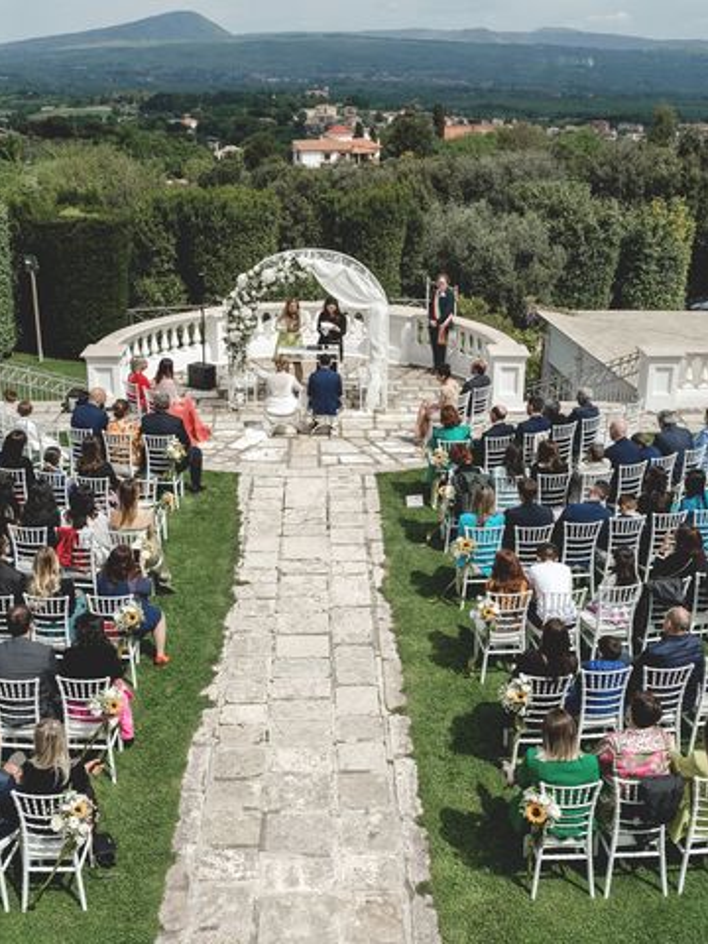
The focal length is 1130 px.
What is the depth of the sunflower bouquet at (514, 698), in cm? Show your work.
Edge pixels: (517, 676), (517, 715)
Physical size ~ 29.6 cm
Size in the image = 715 - 676 = 39 px
Depth = focal length * physical size / size in the image = 1130 * 29.6 / 39 = 857.6 cm
